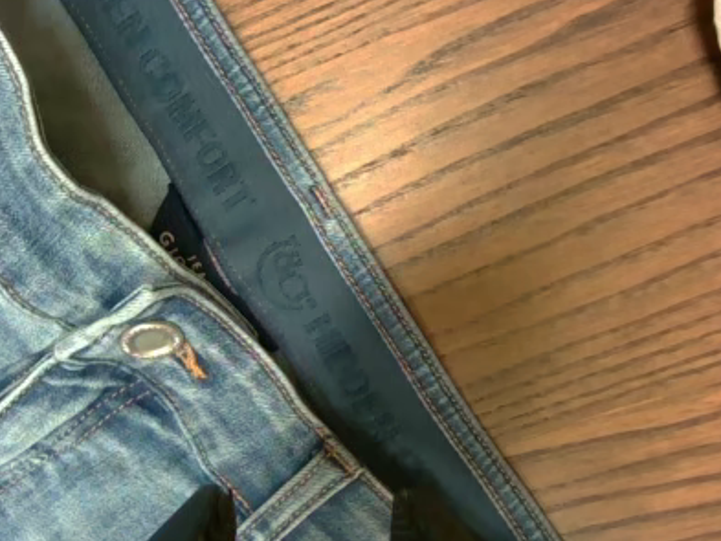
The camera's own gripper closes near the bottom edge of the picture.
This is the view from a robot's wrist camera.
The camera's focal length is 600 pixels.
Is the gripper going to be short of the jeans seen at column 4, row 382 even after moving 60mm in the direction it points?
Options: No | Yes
Yes

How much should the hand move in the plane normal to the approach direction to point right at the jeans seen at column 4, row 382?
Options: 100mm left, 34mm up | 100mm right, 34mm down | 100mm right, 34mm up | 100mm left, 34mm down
100mm left, 34mm down

